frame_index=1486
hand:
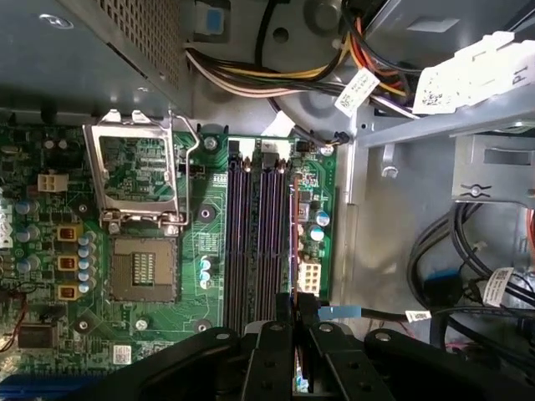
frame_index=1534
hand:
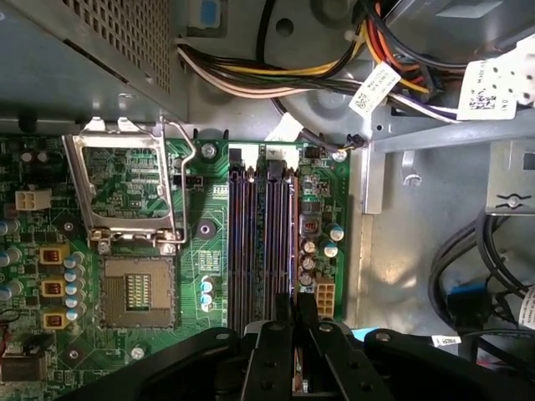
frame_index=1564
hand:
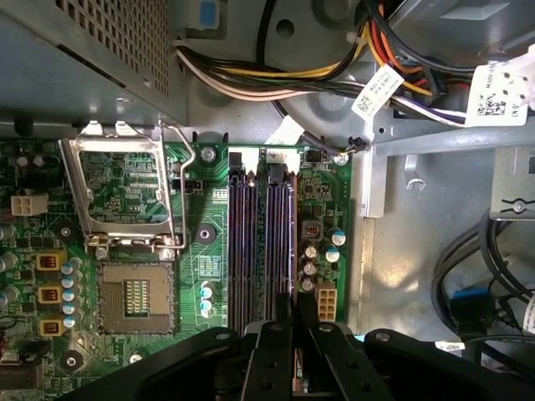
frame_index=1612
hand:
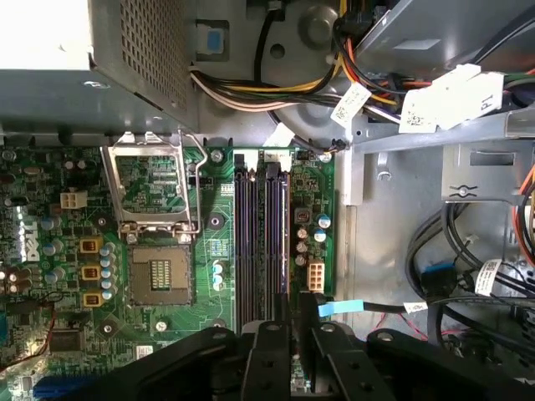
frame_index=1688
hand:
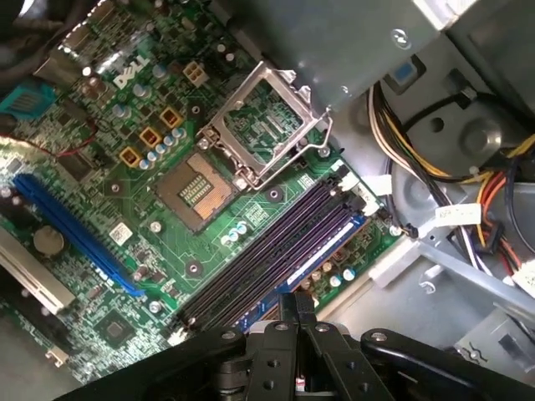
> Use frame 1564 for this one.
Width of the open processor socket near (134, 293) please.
4.1 cm
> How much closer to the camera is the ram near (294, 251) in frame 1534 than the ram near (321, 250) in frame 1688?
2.8 cm
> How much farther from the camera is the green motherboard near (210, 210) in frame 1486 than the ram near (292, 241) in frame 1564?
3.1 cm
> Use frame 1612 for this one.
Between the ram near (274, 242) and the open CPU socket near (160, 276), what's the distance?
8.1 cm
